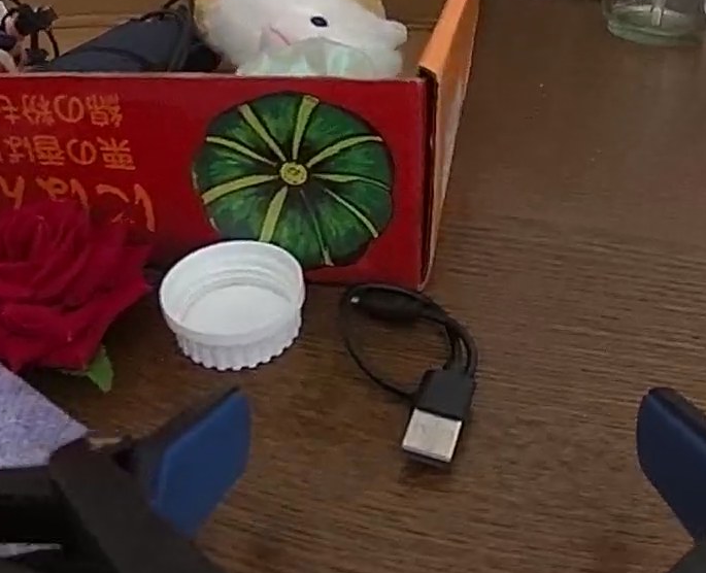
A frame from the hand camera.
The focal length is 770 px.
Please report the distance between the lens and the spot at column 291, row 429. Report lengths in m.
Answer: About 0.195 meters.
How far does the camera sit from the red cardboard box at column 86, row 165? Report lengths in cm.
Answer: About 22.5 centimeters.
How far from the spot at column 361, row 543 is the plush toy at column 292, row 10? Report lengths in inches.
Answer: About 7.6 inches.
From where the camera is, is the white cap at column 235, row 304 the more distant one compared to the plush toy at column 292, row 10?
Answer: Nope.
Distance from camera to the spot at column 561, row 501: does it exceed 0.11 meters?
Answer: Yep.
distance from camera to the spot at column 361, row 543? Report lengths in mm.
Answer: About 168 millimeters.
